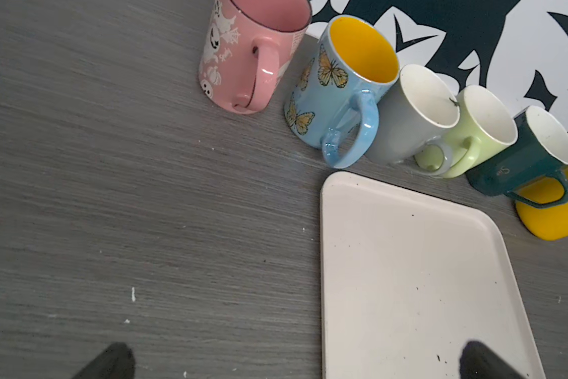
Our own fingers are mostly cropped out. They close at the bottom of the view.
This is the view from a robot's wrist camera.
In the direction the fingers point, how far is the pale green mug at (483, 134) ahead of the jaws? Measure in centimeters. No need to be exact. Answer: 29
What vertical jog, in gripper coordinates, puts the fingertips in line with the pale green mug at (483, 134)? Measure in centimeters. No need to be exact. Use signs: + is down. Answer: 5
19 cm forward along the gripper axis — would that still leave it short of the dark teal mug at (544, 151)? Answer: Yes
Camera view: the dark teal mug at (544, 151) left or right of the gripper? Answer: right
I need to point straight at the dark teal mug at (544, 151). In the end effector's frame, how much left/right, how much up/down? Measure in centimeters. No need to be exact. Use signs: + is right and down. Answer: [30, 7]
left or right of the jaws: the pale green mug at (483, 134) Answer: right
